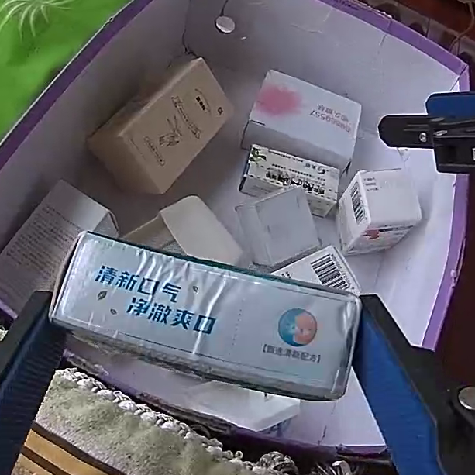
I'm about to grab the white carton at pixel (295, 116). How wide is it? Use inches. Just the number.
3.5
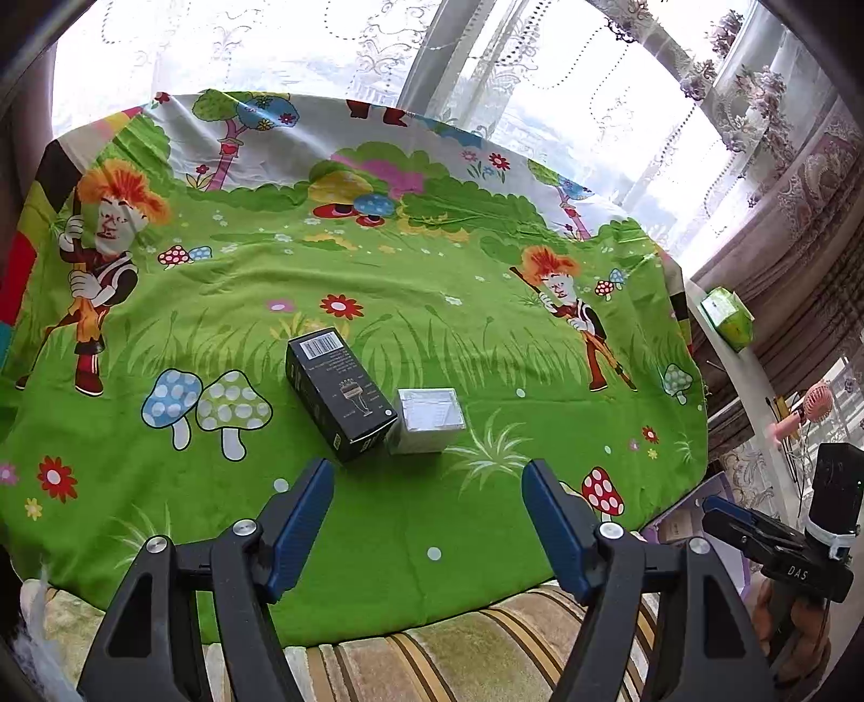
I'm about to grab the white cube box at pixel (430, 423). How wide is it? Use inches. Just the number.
1.8
